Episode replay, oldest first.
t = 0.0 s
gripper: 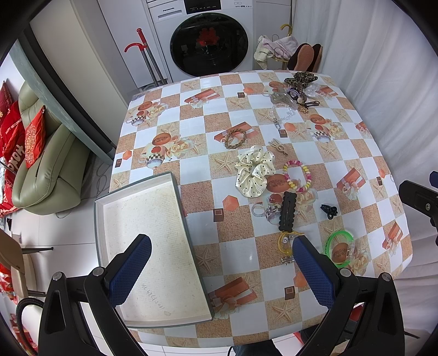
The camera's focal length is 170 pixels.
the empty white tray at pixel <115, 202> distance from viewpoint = 35 cm
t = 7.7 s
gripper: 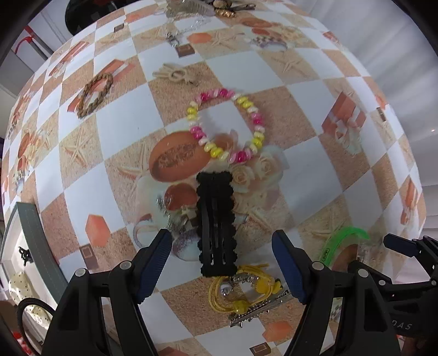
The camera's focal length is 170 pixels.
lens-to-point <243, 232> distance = 13 cm
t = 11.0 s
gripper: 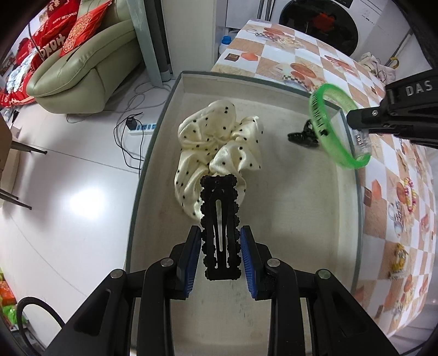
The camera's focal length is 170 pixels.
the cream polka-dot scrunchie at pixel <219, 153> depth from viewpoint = 13 cm
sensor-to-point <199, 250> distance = 10 cm
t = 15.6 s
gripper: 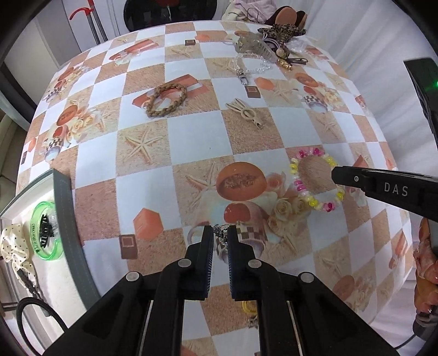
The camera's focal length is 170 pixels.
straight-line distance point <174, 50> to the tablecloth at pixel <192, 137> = 20 cm
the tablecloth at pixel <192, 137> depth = 18 cm
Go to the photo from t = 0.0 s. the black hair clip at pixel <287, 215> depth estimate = 30 cm
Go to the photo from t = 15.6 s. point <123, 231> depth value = 15 cm
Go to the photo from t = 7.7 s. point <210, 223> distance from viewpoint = 12 cm
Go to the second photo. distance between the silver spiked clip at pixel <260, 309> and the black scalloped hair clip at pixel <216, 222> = 9 cm
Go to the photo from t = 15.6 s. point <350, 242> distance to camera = 17 cm
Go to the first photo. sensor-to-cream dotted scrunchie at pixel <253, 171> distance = 32 cm
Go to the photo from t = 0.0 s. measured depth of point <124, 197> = 35 cm
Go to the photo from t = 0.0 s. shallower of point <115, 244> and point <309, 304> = point <309, 304>
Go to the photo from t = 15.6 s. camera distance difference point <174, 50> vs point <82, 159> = 6 cm
